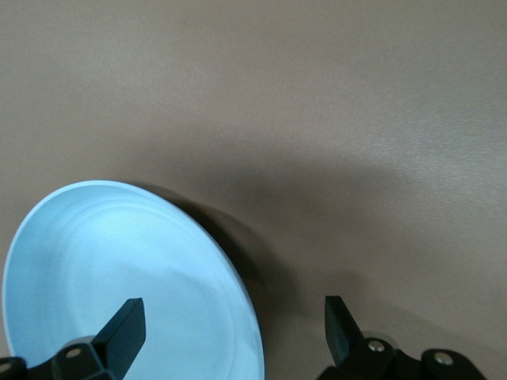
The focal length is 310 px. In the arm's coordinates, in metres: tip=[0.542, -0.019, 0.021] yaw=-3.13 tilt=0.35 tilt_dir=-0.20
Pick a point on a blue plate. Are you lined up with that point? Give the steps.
Blue plate: at (101, 243)
Where the gripper would land: (244, 294)
Offset right in the picture ≈ -0.114 m
Offset up in the picture ≈ 0.020 m
Picture right, in the arm's axes = (cos(yaw), sin(yaw)) = (cos(-3.13), sin(-3.13)) = (-1.000, -0.012)
Picture up, in the arm's axes = (-sin(yaw), cos(yaw)) = (0.012, -1.000)
Move = offset right × picture right + offset up × picture up = -0.114 × (-1.000, -0.012) + 0.020 × (0.012, -1.000) = (0.114, -0.019) m
New position = tip + move = (0.542, -0.019) + (0.114, -0.019) = (0.656, -0.038) m
Length of the move = √(0.114² + (-0.019)²) = 0.116 m
Lined up (within 0.02 m)? 0.116 ≥ 0.02, so no
